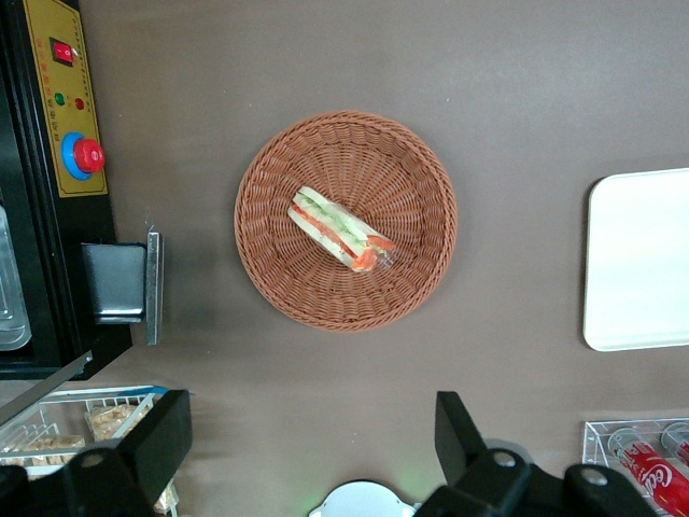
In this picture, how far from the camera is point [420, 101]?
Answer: 56.1cm
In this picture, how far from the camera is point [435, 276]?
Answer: 56.3cm
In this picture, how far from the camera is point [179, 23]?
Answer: 54.6cm
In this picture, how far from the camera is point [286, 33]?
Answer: 54.5cm
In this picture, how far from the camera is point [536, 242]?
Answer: 60.3cm
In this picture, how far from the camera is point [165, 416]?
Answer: 12.8cm
